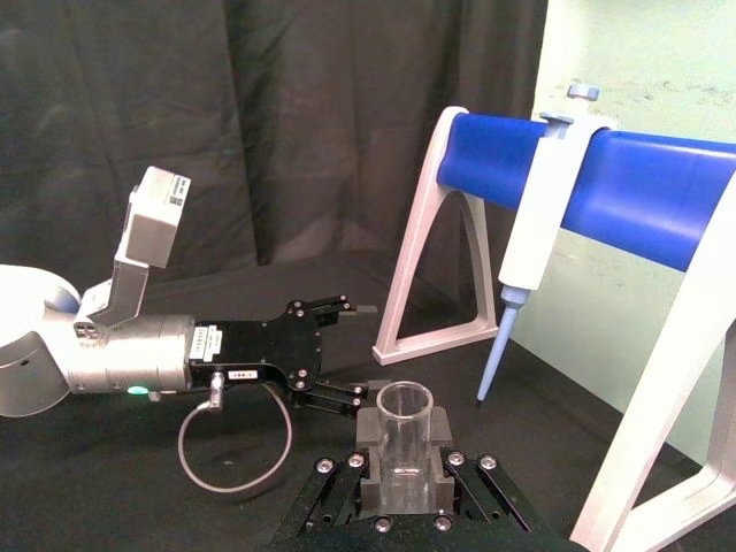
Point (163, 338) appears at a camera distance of 32.0 cm.
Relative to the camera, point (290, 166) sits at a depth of 74.5 cm.
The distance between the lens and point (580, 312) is 82.5 cm.
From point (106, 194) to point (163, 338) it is 42.6 cm.
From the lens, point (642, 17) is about 63.3 cm away.
